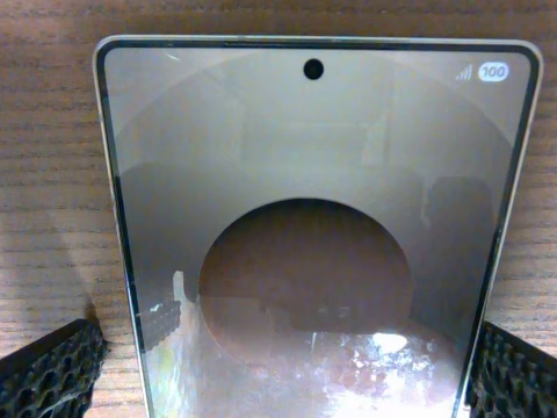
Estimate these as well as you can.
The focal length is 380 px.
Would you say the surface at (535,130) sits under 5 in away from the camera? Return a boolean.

True

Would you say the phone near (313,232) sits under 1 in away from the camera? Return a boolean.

False

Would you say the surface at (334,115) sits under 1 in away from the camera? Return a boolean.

False

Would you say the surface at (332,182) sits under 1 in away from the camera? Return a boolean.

False

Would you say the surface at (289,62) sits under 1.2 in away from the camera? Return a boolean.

False

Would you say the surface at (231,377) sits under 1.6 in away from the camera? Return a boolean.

False

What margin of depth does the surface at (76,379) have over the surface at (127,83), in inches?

0.8

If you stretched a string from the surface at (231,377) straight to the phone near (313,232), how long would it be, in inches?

1.8

